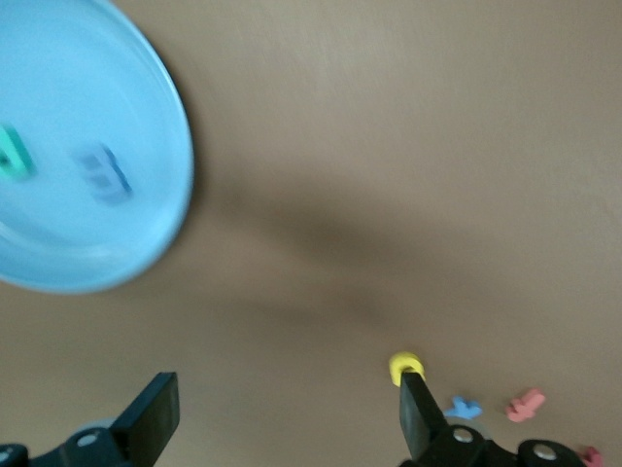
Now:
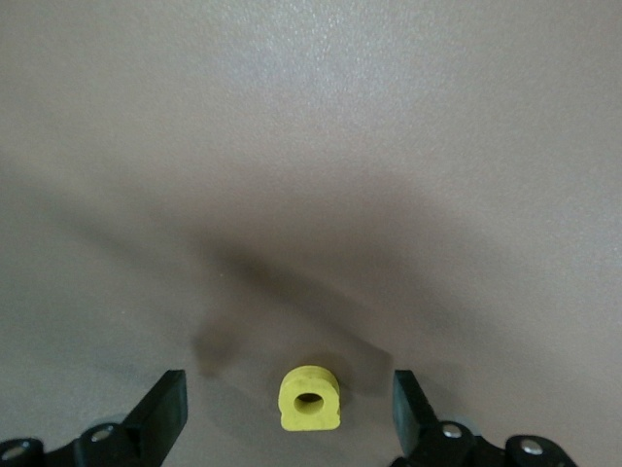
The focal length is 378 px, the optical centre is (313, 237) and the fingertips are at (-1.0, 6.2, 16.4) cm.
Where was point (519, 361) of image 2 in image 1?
[519, 332]
